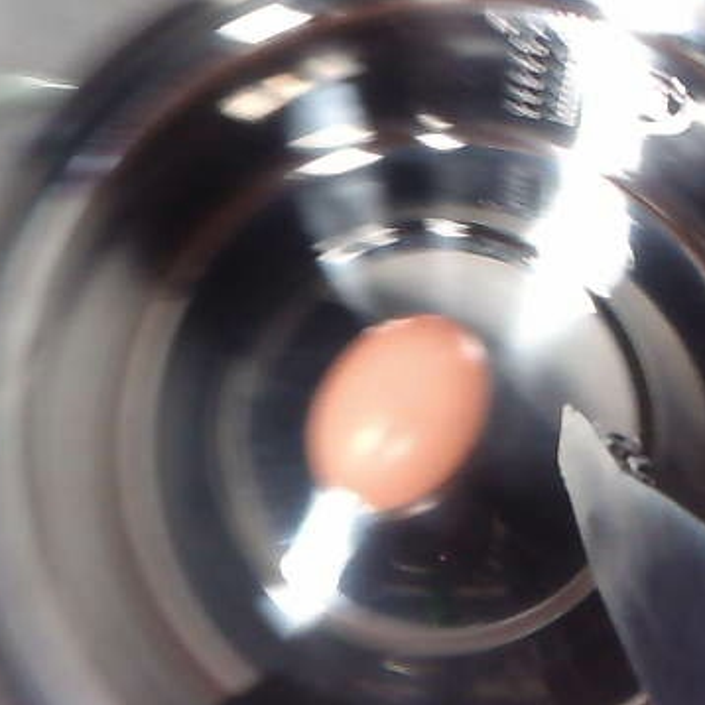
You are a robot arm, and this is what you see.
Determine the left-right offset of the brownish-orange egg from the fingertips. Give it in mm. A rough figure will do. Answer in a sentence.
Measured sideways from the fingers, the position of the brownish-orange egg is 35 mm to the right.
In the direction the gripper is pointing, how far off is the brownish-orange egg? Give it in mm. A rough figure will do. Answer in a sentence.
The brownish-orange egg lies ahead of the gripper tips, along the gripper axis, by 91 mm.
